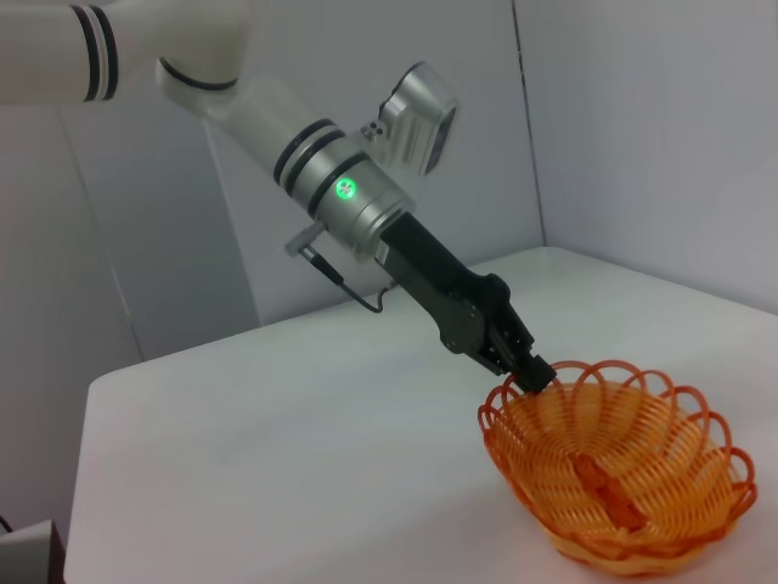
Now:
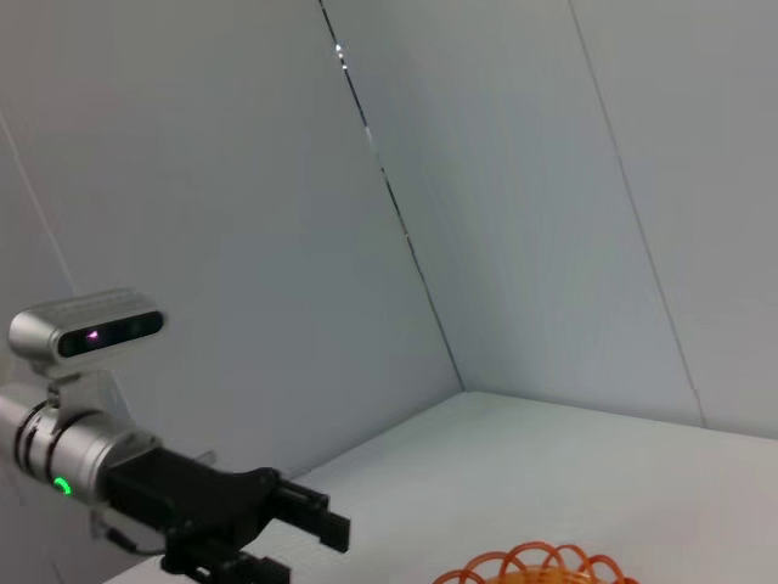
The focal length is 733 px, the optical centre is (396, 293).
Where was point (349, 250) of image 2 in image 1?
[454, 76]
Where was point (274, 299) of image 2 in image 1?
[371, 114]
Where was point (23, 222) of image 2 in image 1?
out of view
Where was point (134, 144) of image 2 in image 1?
out of view
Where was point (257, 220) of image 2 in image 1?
[368, 27]
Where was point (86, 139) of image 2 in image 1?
out of view
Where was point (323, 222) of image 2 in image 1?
[435, 41]
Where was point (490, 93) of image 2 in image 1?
out of view
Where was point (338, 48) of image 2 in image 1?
out of view
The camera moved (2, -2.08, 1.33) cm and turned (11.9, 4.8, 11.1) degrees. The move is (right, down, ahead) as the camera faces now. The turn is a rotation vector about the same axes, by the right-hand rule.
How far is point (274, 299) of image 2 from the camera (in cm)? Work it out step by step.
Match in image 1: (371, 114)
Lens distortion: small
With the camera's turn undone = (371, 114) rotated by (-11.9, -4.8, -11.1) degrees = (292, 282)
Shift in x = 292 - 274 = 18 px
Pixels from centre = 292 - 396 = -104 px
Depth = (focal length × move right - pixels from centre × move ahead) / shift = (733 × 2 - (-104) × 1.33) / 18 = (1466 - (-138.32)) / 18 = 1604.32 / 18 = 89.1 cm
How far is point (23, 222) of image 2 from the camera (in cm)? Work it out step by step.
Match in image 1: out of view, so can't triangulate
Depth by eye ≈ 79.5 cm
